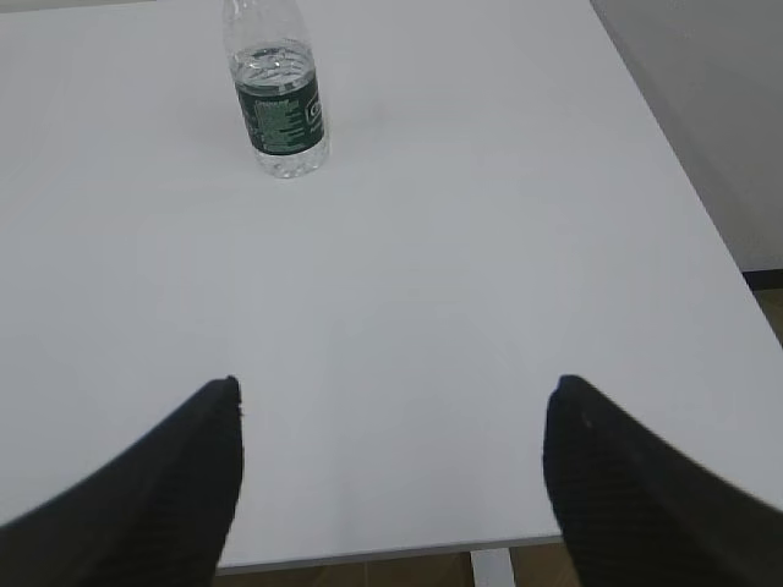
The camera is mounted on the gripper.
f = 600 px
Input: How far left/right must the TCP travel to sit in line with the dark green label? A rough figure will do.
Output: 3 inches left
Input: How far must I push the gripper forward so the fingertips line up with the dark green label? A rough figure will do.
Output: approximately 14 inches
